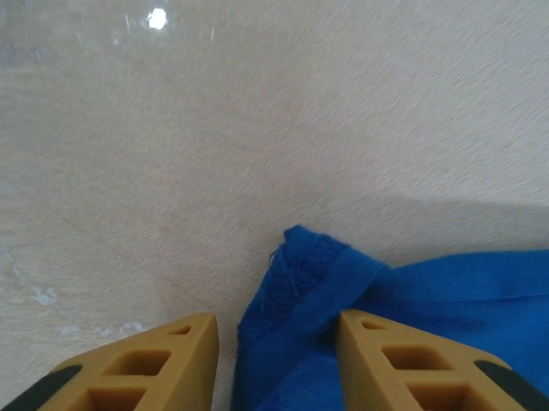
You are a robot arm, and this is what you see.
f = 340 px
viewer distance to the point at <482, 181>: 10.1 cm
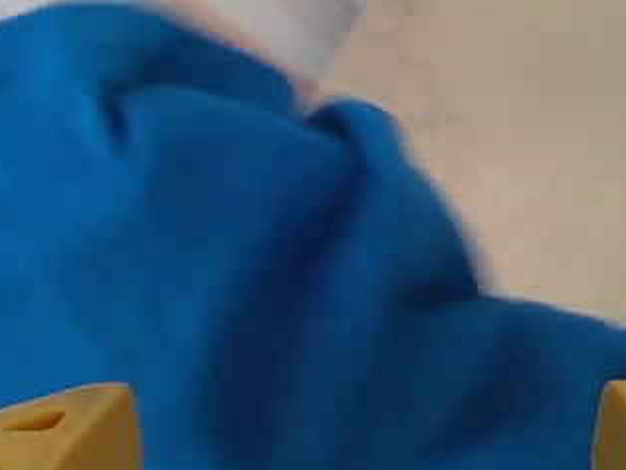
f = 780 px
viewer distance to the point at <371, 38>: 77.6 cm
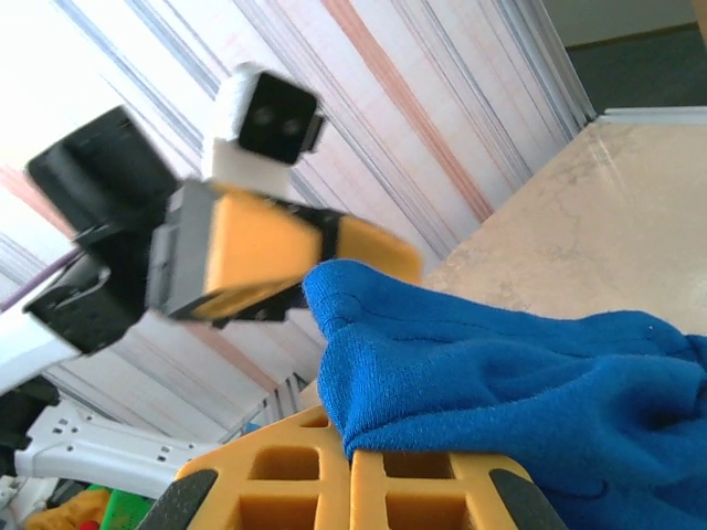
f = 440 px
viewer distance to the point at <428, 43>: 70.9 cm
